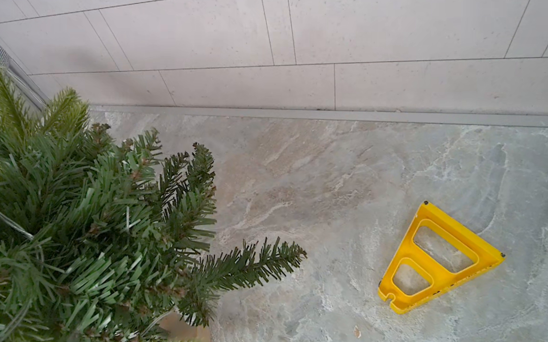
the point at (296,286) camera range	40.7 centimetres
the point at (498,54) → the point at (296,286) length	38.5 centimetres
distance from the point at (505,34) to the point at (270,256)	39.9 centimetres
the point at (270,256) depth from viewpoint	26.7 centimetres
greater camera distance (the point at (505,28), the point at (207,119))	The point at (207,119)
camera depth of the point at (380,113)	53.6 centimetres
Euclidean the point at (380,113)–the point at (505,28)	17.3 centimetres
